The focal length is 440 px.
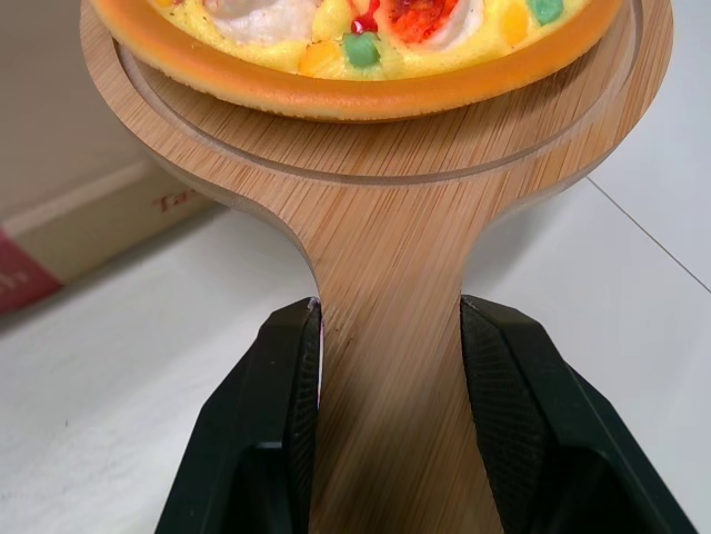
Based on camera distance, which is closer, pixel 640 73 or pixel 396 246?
pixel 396 246

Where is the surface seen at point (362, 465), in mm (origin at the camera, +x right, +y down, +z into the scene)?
(1, 38, 84)

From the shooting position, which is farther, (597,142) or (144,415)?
(144,415)

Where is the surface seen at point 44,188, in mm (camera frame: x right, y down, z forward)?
(-102, -26, 141)

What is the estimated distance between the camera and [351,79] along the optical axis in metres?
0.102

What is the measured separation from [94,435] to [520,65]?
0.177 m

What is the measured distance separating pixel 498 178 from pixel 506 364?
0.057m

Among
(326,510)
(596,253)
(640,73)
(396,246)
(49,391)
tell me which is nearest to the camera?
(326,510)

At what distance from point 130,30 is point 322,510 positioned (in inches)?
4.47

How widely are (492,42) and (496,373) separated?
8.2 centimetres

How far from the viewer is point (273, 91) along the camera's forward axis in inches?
3.82

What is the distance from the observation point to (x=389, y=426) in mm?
87

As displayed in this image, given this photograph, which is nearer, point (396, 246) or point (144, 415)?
point (396, 246)

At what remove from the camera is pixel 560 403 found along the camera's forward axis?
62 millimetres

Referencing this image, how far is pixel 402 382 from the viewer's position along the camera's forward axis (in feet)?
0.297

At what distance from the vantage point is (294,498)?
63 mm

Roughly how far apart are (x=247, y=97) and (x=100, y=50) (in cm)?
5.9

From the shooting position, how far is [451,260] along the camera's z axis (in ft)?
0.335

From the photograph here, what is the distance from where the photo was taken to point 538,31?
11.2 cm

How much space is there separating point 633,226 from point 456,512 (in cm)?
21.2

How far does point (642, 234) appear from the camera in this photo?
233mm

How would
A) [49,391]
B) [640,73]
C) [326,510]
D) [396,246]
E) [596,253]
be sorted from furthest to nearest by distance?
[596,253] > [49,391] > [640,73] > [396,246] > [326,510]

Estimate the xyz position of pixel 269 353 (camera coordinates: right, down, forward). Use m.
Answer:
(-0.014, 0.014, 0.072)
